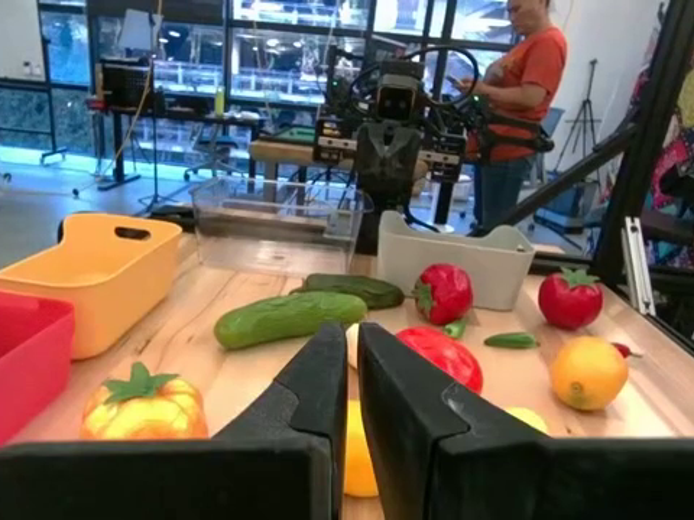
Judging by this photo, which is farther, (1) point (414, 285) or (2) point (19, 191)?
(2) point (19, 191)

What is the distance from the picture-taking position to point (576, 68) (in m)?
4.00

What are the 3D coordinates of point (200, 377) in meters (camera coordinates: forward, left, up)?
(0.391, 0.126, -0.101)

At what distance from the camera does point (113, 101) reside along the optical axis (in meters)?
3.72

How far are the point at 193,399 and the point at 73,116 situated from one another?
482.0 cm

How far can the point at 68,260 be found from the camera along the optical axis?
1.697 feet

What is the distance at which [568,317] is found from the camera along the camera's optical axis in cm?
55.6

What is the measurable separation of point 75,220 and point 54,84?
4496mm

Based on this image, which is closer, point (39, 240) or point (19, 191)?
point (39, 240)

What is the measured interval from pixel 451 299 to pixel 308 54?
3.69 metres

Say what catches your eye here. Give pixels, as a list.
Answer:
- person [521,87]

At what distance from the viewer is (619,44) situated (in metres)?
3.92

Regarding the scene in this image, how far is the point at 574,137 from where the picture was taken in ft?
13.65

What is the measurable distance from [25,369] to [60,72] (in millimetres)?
4759

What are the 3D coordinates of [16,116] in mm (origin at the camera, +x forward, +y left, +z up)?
(4171, 3135, 1367)

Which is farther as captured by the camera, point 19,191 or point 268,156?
point 19,191

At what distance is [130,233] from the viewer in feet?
1.77

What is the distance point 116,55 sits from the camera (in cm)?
385.5
